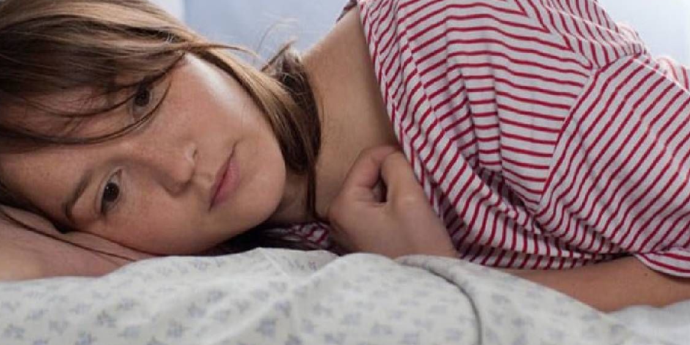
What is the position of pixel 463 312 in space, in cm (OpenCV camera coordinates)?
(8, 9, 87)

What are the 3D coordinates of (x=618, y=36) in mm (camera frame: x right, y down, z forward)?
(246, -123, 1167)

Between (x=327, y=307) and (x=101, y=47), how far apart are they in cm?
39

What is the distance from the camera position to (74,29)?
1.16 metres

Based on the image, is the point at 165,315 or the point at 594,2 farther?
the point at 594,2

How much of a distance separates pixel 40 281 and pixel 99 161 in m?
0.16

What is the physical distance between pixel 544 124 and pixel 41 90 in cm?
42

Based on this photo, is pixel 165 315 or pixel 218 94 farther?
pixel 218 94

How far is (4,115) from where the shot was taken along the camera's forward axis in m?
1.13

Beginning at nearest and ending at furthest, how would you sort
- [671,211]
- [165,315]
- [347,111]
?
[165,315] → [671,211] → [347,111]

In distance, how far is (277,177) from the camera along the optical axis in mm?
1182

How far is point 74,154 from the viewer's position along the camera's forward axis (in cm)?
111

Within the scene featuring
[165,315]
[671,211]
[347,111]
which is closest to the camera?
[165,315]

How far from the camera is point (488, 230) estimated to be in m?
1.13

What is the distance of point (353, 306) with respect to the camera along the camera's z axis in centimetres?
88

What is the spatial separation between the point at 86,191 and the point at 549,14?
1.43 feet

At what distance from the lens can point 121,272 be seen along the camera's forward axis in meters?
0.98

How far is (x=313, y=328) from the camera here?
848mm

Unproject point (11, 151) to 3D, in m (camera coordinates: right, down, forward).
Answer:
(-0.29, -0.02, 1.13)

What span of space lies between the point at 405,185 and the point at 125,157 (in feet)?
0.80

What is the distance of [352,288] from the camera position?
919 mm

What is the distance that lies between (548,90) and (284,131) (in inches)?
10.5

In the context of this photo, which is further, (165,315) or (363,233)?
(363,233)
